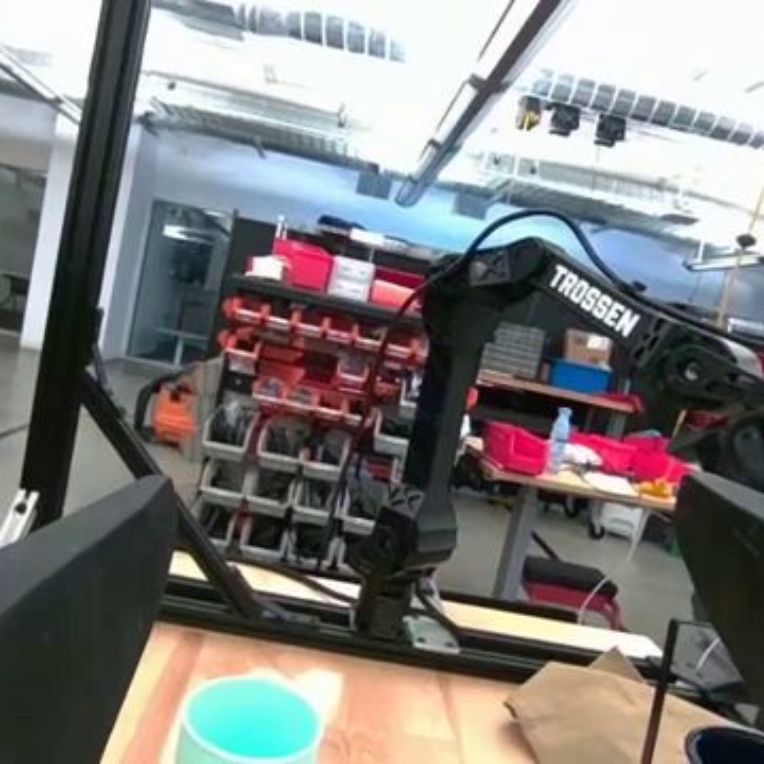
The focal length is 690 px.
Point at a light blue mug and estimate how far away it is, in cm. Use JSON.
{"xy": [249, 720], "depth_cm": 43.3}
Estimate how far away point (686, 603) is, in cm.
346.8
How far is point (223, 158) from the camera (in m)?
4.928
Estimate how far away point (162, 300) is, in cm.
494.6
